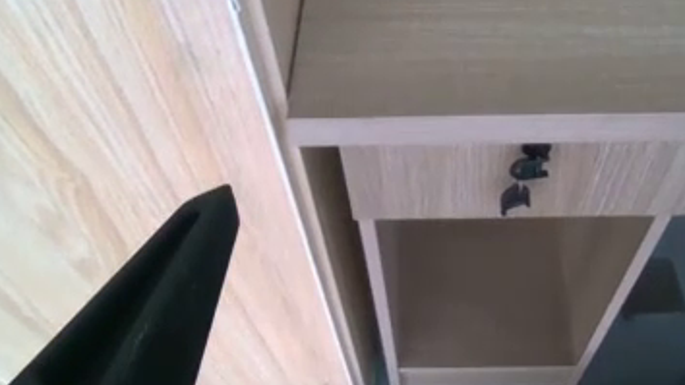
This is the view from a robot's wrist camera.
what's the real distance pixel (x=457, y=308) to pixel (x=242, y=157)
59.9cm
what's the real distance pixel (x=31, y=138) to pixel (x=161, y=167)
8.5cm
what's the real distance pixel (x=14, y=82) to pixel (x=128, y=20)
9.9cm
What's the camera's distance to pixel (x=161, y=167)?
48.6cm
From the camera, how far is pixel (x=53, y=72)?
41.6cm
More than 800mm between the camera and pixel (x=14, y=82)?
No
